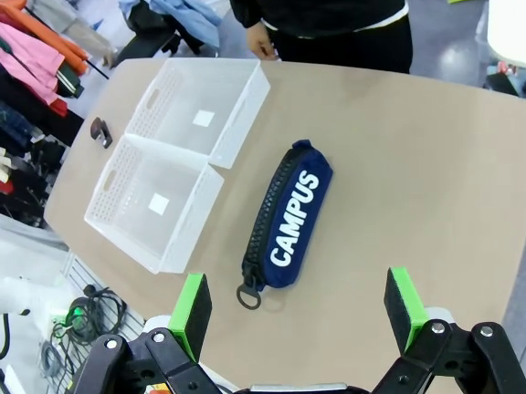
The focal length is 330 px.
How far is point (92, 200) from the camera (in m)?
0.642
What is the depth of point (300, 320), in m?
0.463
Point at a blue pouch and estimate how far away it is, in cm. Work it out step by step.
Position in the image: (301, 180)
Endpoints: (256, 308), (311, 146)
Size in pixels = sqrt((311 - 256)**2 + (308 - 146)**2) = 171 px
True size ~ 24.9 cm
Depth = focal length * true size / size in pixels = 330 * 24.9 / 171 = 48.1 cm
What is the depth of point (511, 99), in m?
0.455
